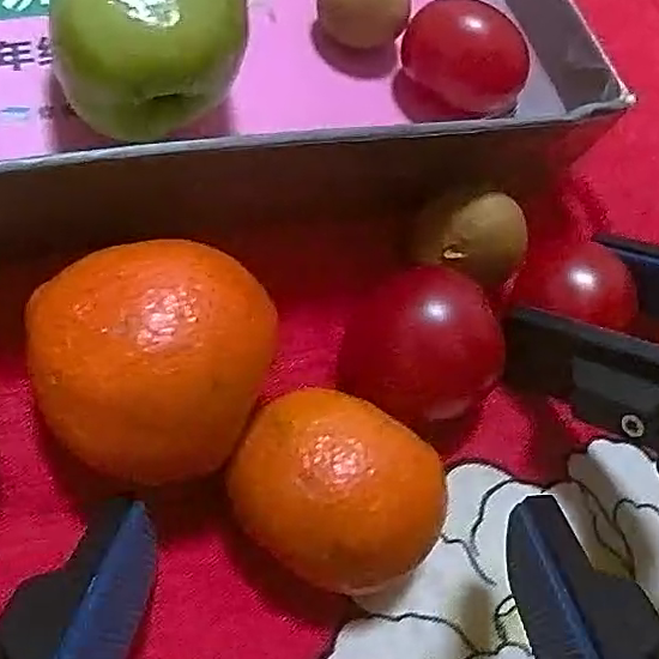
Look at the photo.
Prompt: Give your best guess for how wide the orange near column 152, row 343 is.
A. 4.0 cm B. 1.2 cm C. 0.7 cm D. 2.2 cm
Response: A

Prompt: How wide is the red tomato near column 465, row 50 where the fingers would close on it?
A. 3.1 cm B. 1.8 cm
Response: A

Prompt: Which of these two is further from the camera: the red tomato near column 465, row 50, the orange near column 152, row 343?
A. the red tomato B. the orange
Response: A

